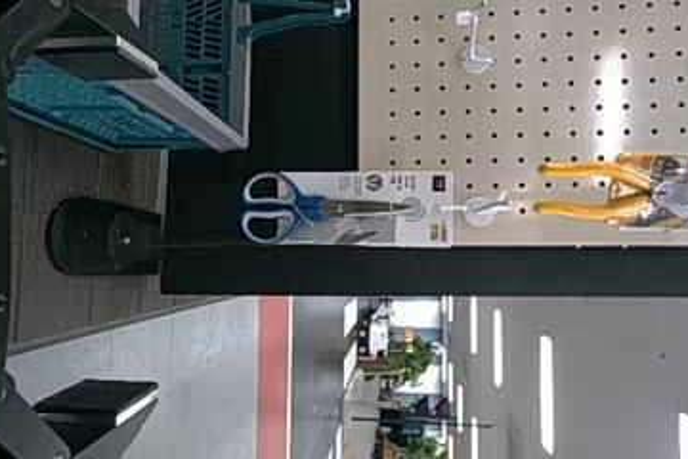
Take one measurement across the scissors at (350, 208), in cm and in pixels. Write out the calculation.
Actual span ≈ 16.6 cm
Opposite edges: (247, 208), (411, 208)
Span in pixels = 411 − 247 = 164 px
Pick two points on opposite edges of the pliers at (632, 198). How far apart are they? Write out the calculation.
Actual span ≈ 4.7 cm
Opposite edges: (630, 220), (637, 168)
Span in pixels = √((637 − 630)² + (220 − 168)²) = 52 px
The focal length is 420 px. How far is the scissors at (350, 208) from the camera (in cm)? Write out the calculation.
Distance from the camera = focal length × actual span / span in pixels = 420 × 16.6 / 164 = 42.5 cm
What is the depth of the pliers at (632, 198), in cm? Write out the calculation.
Distance from the camera = focal length × actual span / span in pixels = 420 × 4.7 / 52 = 38.0 cm
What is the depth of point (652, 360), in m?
2.591
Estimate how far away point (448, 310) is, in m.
3.502
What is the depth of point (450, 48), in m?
0.485
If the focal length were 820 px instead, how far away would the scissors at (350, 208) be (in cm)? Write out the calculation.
Distance from the camera = focal length × actual span / span in pixels = 820 × 16.6 / 164 = 83.0 cm
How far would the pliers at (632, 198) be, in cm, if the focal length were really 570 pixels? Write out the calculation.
Distance from the camera = focal length × actual span / span in pixels = 570 × 4.7 / 52 = 51.5 cm
